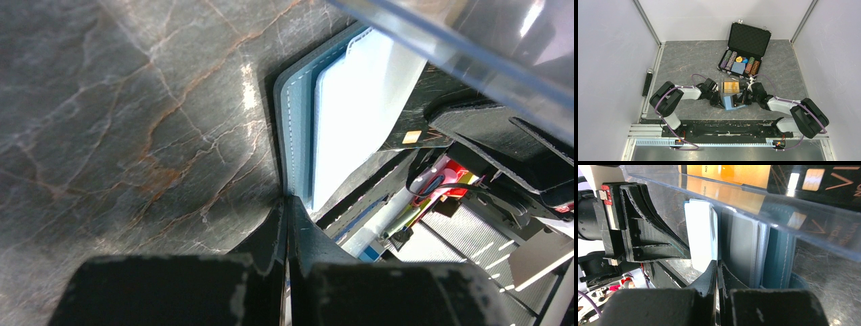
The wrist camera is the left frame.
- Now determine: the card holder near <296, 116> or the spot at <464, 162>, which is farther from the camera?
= spot at <464, 162>
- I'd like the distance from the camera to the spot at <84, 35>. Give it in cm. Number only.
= 4.7
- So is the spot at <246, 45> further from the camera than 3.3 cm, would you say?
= Yes.
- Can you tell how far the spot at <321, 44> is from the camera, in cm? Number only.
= 9.1
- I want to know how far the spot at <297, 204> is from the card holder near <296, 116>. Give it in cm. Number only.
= 4.2
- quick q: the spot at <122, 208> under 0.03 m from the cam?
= No.
